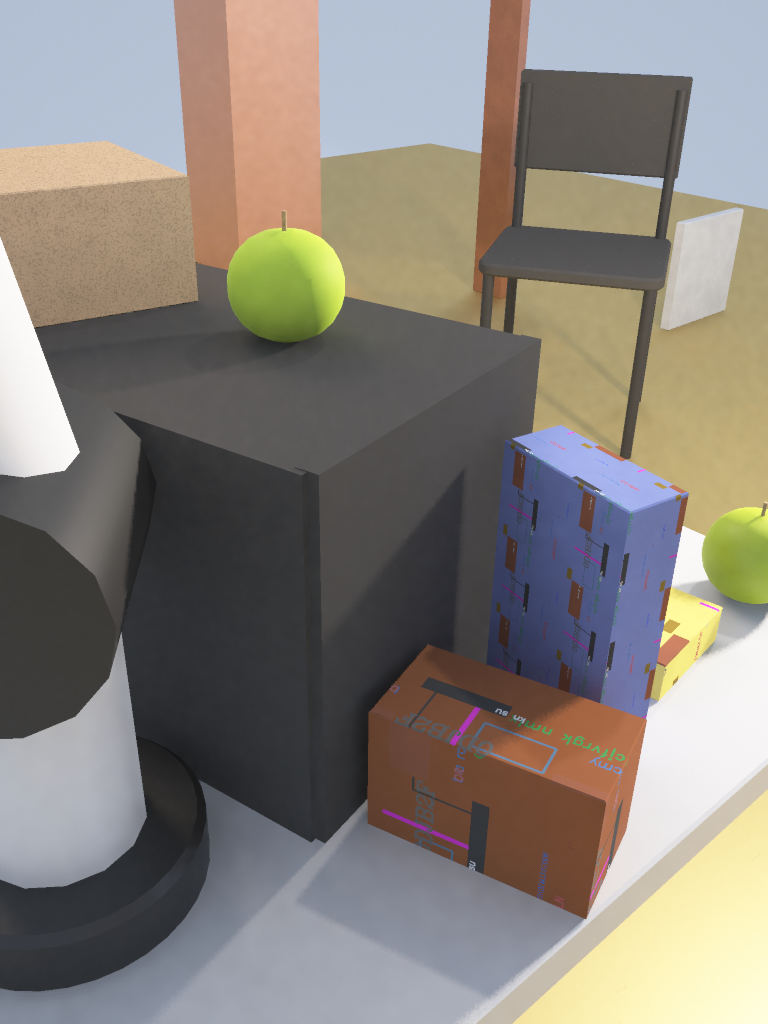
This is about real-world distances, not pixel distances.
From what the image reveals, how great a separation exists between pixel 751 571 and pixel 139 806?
16.68 inches

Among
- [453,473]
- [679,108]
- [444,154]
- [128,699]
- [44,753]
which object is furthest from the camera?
[444,154]

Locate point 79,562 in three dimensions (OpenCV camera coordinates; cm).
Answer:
(-10.3, 1.7, 33.8)

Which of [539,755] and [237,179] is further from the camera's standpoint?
[237,179]

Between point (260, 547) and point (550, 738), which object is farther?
point (550, 738)

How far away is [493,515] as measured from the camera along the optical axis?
22.22 inches

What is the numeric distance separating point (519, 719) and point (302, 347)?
224mm

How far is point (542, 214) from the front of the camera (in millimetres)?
4866

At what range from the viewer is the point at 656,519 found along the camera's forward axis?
1.542 ft

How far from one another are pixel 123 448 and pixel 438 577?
0.613ft

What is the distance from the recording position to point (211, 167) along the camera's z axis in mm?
3715

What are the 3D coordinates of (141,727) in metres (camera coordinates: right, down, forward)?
(-0.135, 0.120, 0.555)

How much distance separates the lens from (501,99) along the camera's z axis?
335.9 cm

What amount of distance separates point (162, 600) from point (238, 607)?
2.10 inches

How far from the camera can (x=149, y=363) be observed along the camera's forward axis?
509 mm

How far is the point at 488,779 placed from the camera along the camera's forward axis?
459 mm

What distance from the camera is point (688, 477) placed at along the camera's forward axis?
2422mm

